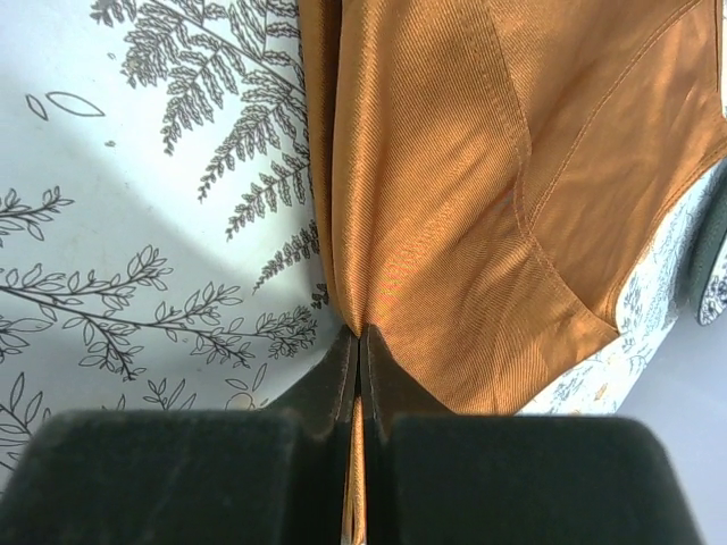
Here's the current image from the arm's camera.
The camera sees the surface at (142, 350) at a depth of 4.4 inches.
Measured from the camera, the surface at (26, 102) is 3.1 inches away.
Measured from the camera, the surface at (58, 226) is 3.5 inches away.
The range offset of the surface at (652, 417) beyond the surface at (485, 510) is 17.3 inches.
